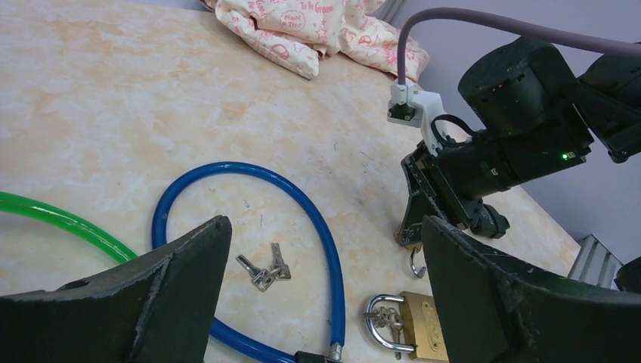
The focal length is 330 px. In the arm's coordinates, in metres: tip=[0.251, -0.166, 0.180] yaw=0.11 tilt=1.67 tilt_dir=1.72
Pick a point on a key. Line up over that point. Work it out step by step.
Key: pixel (283, 275)
Going straight down, the gripper lands at: (242, 341)
Gap right in the image ≈ 0.030 m
Gap up in the image ≈ 0.068 m
Image right, in the arm's axes = (cos(yaw), sin(yaw)) = (cos(0.11), sin(0.11)) = (0.994, 0.110)
Image up, in the arm's axes = (-sin(yaw), cos(yaw)) = (-0.110, 0.994)
Move = gap right · image right + gap up · image up = 0.030 · (0.994, 0.110) + 0.068 · (-0.110, 0.994) = (0.022, 0.071) m
Goal = tip + move = (0.251, -0.166) + (0.022, 0.071) = (0.273, -0.095) m
Distance to move = √(0.022² + 0.071²) = 0.074 m
Lined up before the move (within 0.02 m)? 0.074 ≥ 0.02, so no
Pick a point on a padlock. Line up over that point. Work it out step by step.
Padlock: pixel (423, 345)
Going straight down, the gripper lands at: (242, 341)
Gap right in the image ≈ 0.174 m
Gap up in the image ≈ 0.022 m
Image right, in the arm's axes = (cos(yaw), sin(yaw)) = (cos(0.11), sin(0.11)) = (0.994, 0.110)
Image up, in the arm's axes = (-sin(yaw), cos(yaw)) = (-0.110, 0.994)
Move = gap right · image right + gap up · image up = 0.174 · (0.994, 0.110) + 0.022 · (-0.110, 0.994) = (0.171, 0.041) m
Goal = tip + move = (0.251, -0.166) + (0.171, 0.041) = (0.422, -0.125) m
Distance to move = √(0.171² + 0.041²) = 0.176 m
Lined up before the move (within 0.02 m)? 0.176 ≥ 0.02, so no
